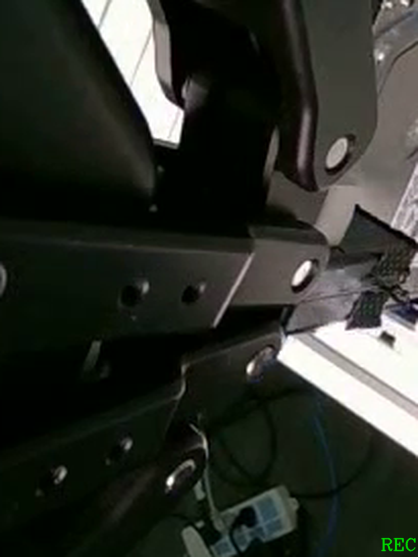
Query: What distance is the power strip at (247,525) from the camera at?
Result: 136.7 cm
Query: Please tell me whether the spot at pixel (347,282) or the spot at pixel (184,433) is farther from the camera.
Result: the spot at pixel (347,282)
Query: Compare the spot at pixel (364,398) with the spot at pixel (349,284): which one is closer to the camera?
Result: the spot at pixel (349,284)
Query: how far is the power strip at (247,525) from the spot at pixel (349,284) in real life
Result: 128.5 cm
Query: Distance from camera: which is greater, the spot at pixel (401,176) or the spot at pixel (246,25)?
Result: the spot at pixel (401,176)
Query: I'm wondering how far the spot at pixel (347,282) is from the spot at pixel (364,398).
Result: 23.7 cm
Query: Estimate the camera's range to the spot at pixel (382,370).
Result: 36.9 cm
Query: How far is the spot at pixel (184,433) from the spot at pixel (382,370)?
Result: 26.1 cm
